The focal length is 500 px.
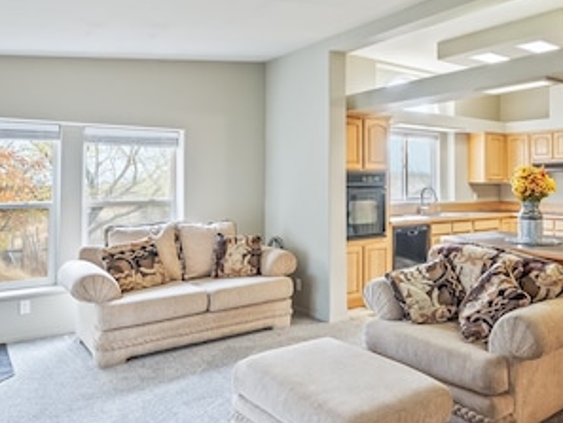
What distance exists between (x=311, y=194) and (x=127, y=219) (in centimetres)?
183

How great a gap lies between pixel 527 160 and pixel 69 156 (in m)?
5.60

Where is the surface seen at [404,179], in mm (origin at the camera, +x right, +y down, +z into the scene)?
(1737, -453, 6687)

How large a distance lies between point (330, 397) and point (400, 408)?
29cm

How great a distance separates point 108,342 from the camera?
3945mm

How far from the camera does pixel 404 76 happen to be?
6.46m

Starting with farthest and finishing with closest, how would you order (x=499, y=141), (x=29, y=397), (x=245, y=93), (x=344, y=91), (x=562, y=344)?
(x=499, y=141)
(x=245, y=93)
(x=344, y=91)
(x=29, y=397)
(x=562, y=344)

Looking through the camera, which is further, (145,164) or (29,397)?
(145,164)

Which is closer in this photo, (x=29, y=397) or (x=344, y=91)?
(x=29, y=397)

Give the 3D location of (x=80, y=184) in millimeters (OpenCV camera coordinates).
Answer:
(-1772, -258, 5008)

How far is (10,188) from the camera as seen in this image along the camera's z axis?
4.82 m

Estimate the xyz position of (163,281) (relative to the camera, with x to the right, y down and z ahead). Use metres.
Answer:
(-0.95, 0.59, 4.57)

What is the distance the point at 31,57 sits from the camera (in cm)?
478

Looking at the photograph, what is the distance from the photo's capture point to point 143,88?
17.0ft

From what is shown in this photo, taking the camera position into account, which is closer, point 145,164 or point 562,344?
point 562,344

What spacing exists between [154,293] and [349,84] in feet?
10.4

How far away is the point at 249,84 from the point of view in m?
5.58

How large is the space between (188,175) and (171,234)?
2.65 ft

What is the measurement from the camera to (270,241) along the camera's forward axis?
5522mm

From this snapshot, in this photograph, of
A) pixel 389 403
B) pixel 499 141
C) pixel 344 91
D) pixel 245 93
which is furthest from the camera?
pixel 499 141

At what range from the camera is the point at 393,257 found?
539 centimetres

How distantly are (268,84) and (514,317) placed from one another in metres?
4.02

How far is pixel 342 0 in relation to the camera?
136 inches
